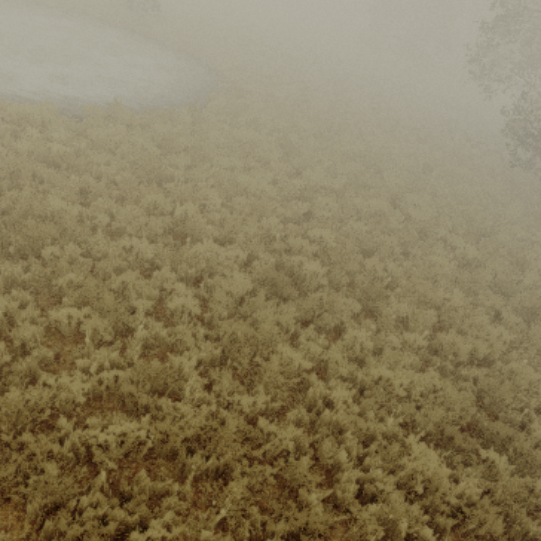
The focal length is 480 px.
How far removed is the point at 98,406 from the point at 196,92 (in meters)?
16.8

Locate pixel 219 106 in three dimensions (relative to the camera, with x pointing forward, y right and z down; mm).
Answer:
(16872, -1762, -5661)

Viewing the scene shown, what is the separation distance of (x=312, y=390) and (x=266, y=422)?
3.88 feet

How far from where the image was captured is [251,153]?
1482cm

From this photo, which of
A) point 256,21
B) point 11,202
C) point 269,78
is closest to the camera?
point 11,202

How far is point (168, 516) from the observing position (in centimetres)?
443

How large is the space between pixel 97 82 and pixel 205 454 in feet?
51.0

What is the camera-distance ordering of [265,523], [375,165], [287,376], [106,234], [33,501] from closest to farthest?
[33,501] < [265,523] < [287,376] < [106,234] < [375,165]

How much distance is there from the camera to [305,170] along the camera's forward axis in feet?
50.1

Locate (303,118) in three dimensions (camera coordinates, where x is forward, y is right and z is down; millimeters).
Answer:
(20622, 1446, -6436)

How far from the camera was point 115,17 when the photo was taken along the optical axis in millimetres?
27098

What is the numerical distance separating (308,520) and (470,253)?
9.47 meters

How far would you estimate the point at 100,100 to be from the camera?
15.6 m

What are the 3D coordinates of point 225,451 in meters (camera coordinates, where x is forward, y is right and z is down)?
(5.41, -0.52, 2.10)

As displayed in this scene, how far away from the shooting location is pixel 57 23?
22.8 m

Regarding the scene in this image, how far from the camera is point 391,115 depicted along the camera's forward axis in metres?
26.2

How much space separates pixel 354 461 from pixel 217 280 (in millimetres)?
3780

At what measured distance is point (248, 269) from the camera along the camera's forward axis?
28.8ft

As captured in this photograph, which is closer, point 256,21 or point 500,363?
point 500,363

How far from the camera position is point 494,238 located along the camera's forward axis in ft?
45.1

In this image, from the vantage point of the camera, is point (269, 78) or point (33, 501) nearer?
point (33, 501)

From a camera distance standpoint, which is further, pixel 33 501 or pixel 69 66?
pixel 69 66
